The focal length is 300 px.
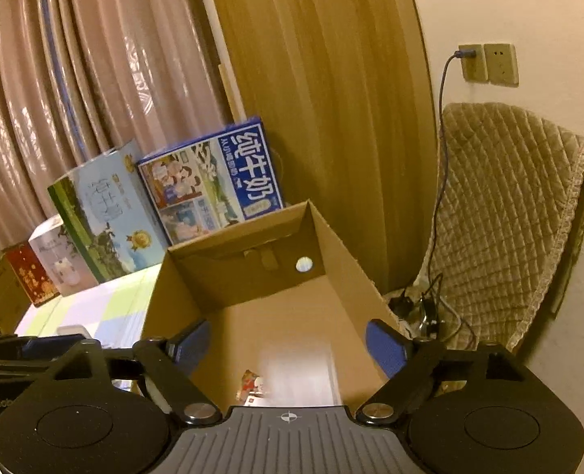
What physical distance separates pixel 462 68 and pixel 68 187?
902 millimetres

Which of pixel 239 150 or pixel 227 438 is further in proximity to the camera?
pixel 239 150

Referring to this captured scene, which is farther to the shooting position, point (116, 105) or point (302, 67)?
point (116, 105)

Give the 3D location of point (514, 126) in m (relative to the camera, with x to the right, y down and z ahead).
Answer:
(0.410, -0.210, 0.425)

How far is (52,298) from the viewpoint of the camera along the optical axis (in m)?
0.609

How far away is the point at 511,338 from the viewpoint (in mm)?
494

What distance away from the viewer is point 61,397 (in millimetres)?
47

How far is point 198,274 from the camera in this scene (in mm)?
419

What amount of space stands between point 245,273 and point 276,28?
0.533m

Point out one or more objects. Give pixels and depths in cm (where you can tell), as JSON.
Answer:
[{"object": "box", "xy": [346, 262]}, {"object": "candy packet", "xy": [251, 382], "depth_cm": 30.9}, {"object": "clear plastic container", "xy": [299, 372]}]

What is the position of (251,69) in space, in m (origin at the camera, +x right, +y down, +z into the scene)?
(-0.087, -0.371, 0.596)

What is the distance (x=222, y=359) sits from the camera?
0.368m

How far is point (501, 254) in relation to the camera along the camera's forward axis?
526 mm

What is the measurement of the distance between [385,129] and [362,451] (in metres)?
0.785

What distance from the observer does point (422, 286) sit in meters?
0.788

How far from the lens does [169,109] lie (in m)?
1.291

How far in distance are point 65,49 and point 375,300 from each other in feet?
5.696
